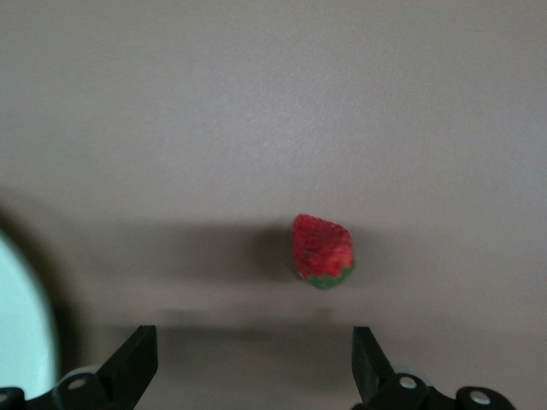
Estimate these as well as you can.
(1) gripper has to go left to reach the red strawberry near (321, 243)?
A) Yes
B) No
Solution: B
(2) need the TCP aimed at the pale mint-green plate near (29, 362), camera frame up or down?
A) down
B) up
Solution: A
(3) Need the left-right offset of the pale mint-green plate near (29, 362) wrt the fingertips.
A) left by 115 mm
B) right by 115 mm
Solution: A
